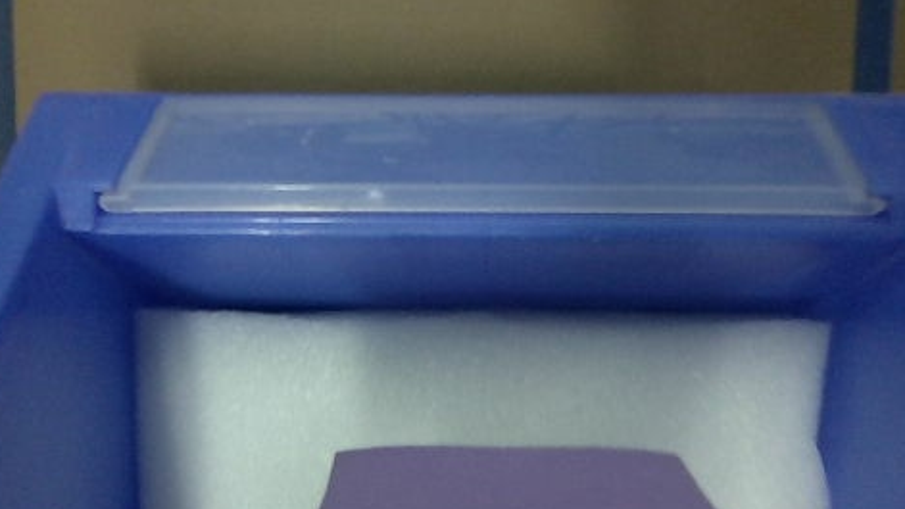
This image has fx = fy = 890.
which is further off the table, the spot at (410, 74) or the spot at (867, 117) The spot at (867, 117) is higher.
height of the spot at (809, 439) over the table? Its height is 33 mm.
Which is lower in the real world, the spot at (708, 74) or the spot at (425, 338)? It's the spot at (708, 74).
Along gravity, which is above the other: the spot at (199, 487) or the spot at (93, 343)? It's the spot at (93, 343).
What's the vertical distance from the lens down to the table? It's 263 mm up.
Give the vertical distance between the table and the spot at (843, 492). It's 41 mm up.
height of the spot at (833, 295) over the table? It's 40 mm up.
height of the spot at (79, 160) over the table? Its height is 59 mm.
